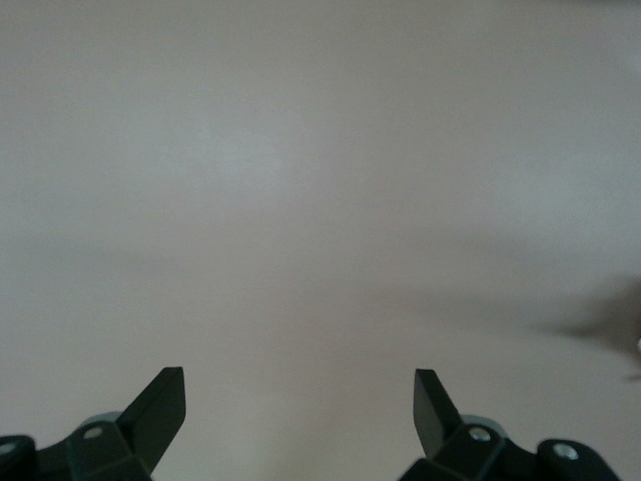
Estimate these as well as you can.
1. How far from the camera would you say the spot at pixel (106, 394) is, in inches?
26.9 inches
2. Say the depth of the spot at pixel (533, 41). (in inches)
21.0 inches
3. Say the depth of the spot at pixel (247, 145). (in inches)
23.6 inches
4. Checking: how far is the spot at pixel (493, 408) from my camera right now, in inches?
23.9 inches
